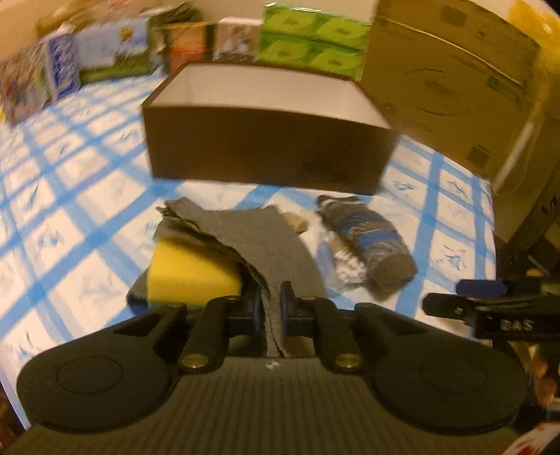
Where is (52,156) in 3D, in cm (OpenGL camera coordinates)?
(-43.7, 13.0, -36.8)

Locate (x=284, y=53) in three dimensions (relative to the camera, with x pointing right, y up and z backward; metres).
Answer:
(0.030, 0.425, -0.560)

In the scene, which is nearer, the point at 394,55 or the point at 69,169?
the point at 69,169

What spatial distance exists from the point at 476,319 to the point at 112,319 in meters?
0.310

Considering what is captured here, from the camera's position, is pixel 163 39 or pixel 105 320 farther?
pixel 163 39

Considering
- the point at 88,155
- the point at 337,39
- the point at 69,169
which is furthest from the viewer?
the point at 337,39

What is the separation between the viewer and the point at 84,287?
227mm

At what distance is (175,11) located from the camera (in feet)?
3.483

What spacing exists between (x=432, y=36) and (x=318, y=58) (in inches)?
11.46

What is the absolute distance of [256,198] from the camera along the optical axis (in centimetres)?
35.0

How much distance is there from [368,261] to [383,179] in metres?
0.228

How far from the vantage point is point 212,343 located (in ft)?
0.219

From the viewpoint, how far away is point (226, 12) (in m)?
1.087

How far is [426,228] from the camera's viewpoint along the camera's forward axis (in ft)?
1.169

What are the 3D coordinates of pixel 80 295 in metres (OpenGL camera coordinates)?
(-0.208, -0.081, -0.219)

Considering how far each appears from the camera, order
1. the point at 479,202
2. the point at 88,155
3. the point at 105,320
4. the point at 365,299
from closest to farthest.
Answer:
the point at 105,320 → the point at 365,299 → the point at 88,155 → the point at 479,202

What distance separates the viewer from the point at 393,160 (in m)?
0.474

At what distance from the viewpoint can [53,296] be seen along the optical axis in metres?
0.209

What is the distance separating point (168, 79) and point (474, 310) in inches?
18.53

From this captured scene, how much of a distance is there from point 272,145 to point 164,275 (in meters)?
0.213

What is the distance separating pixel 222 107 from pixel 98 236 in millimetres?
218

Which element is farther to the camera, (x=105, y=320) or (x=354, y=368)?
(x=105, y=320)

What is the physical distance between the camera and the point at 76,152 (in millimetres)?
380
